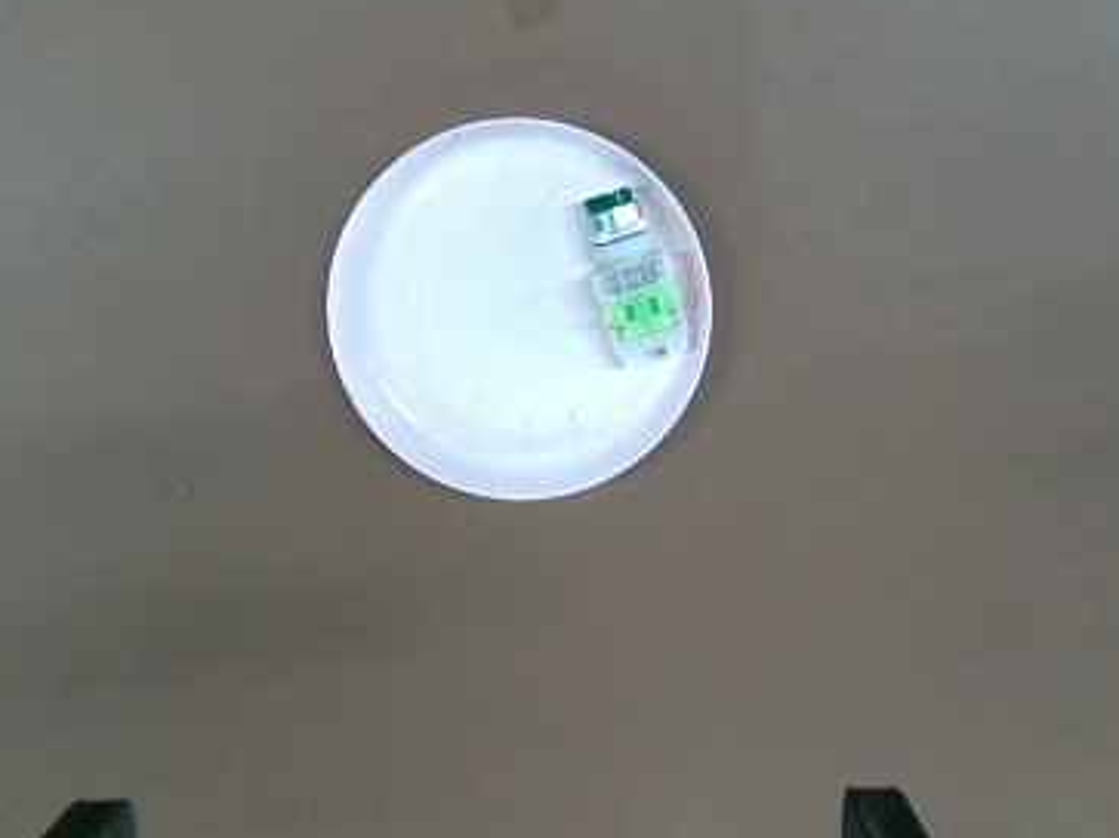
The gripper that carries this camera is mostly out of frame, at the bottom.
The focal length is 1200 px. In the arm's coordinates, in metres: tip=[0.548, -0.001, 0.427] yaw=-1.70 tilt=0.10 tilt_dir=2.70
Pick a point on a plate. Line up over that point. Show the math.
Plate: pixel (479, 368)
Going straight down, the gripper lands at: (580, 336)
Offset right in the image ≈ -0.049 m
Offset up in the image ≈ -0.015 m
Image right, in the arm's axes = (cos(yaw), sin(yaw)) = (cos(-1.70), sin(-1.70)) = (-0.129, -0.992)
Image up, in the arm's axes = (-sin(yaw), cos(yaw)) = (0.992, -0.129)
Move = offset right × image right + offset up × image up = -0.049 × (-0.129, -0.992) + (-0.015) × (0.992, -0.129) = (-0.009, 0.051) m
Target = tip + move = (0.548, -0.001) + (-0.009, 0.051) = (0.539, 0.050) m
Length of the move = √((-0.009)² + 0.051²) = 0.052 m
Lined up before the move (within 0.02 m)? 0.052 ≥ 0.02, so no
